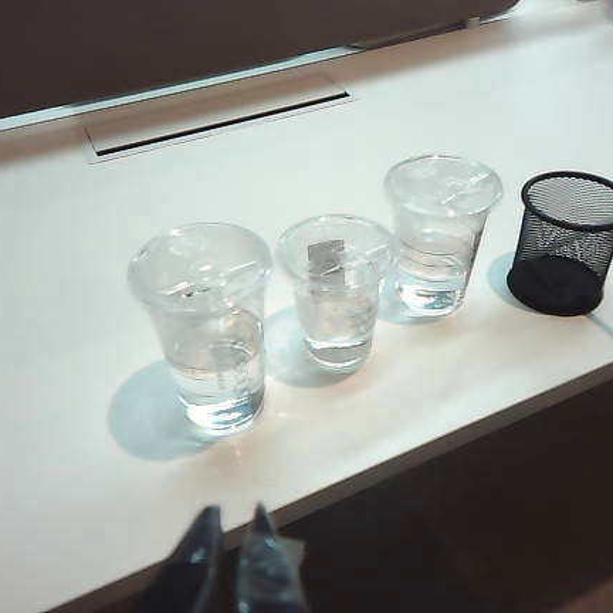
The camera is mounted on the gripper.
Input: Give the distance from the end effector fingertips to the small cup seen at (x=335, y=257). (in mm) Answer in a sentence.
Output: It's 406 mm.
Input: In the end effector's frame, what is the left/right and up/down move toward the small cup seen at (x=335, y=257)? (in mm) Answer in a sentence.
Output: Shift 34 mm right and 150 mm down.
